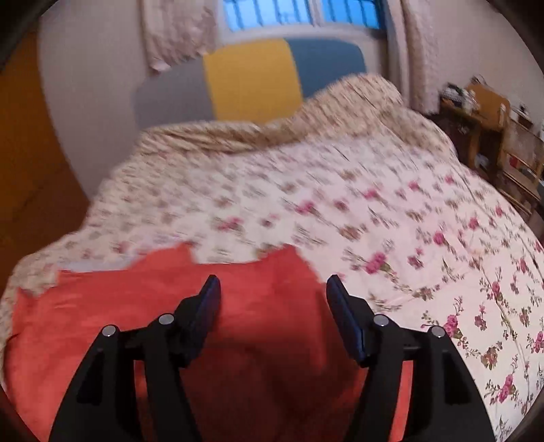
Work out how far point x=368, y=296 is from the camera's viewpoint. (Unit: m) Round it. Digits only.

0.18

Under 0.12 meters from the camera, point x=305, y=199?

no

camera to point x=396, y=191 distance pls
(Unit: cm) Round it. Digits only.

28

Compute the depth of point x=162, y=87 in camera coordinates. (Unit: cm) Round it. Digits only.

69

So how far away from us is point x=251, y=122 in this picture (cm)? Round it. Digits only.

80

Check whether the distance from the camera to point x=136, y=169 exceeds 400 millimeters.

yes

